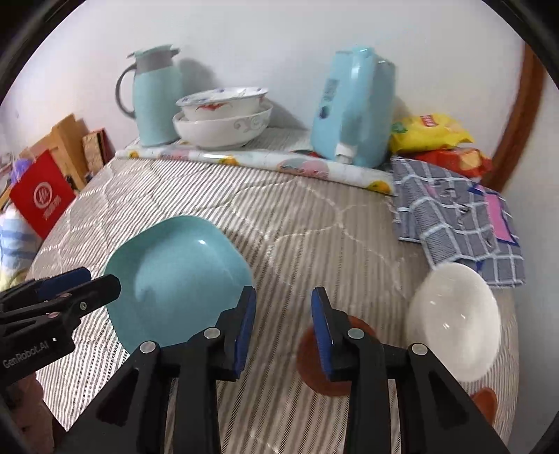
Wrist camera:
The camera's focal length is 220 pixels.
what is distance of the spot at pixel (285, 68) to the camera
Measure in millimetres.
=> 352 millimetres
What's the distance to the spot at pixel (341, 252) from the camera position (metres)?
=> 0.247 metres
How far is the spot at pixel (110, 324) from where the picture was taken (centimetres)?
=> 17.2 centimetres
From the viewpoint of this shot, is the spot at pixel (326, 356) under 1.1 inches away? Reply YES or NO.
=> NO
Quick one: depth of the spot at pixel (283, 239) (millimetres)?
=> 256 millimetres
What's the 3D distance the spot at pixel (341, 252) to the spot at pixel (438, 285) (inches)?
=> 4.7 inches
